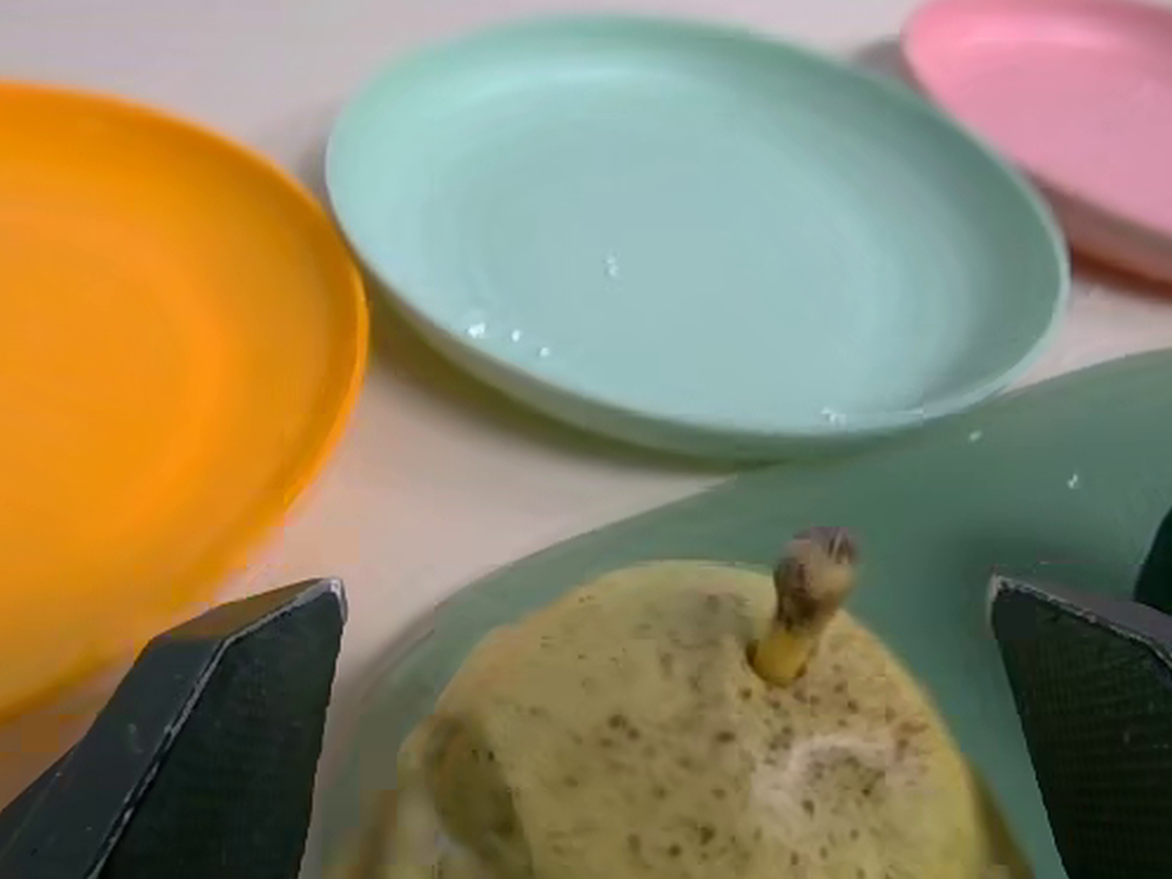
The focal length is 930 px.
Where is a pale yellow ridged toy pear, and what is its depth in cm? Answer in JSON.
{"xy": [686, 844], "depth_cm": 7.5}
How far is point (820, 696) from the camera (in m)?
0.081
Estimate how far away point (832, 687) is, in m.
0.081
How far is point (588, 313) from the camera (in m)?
0.237
